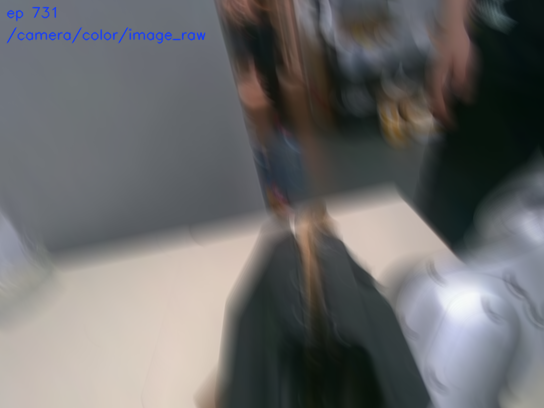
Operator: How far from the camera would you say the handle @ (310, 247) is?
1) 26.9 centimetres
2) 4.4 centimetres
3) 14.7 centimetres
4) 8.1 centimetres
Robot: 4) 8.1 centimetres
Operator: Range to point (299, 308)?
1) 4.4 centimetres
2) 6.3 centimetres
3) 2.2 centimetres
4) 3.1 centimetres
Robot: 2) 6.3 centimetres
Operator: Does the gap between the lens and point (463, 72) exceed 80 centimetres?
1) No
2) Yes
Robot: 1) No
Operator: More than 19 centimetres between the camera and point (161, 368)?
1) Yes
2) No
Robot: 1) Yes
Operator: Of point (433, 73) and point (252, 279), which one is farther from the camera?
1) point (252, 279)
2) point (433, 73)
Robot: 2) point (433, 73)
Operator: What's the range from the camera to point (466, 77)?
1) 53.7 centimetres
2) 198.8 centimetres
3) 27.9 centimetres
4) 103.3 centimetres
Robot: 1) 53.7 centimetres
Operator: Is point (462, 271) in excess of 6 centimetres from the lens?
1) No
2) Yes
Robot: 2) Yes
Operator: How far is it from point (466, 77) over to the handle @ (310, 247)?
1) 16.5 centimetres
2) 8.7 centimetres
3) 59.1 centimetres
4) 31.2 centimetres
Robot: 3) 59.1 centimetres
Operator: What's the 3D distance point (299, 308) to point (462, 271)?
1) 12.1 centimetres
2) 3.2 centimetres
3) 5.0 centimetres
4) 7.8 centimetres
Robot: 1) 12.1 centimetres
